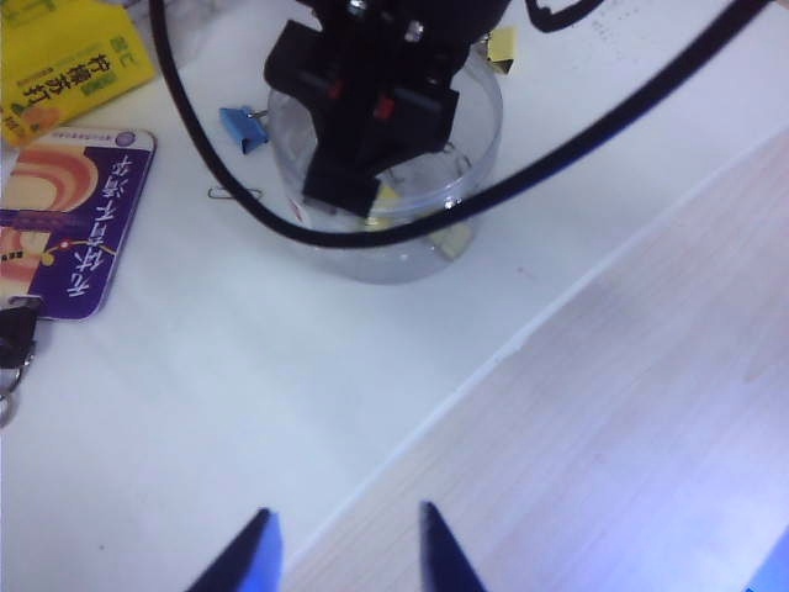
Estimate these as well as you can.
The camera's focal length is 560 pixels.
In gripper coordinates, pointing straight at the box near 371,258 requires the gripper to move down.
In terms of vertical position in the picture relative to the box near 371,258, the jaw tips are further down.
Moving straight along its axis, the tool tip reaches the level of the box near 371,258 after 18.5 centimetres.
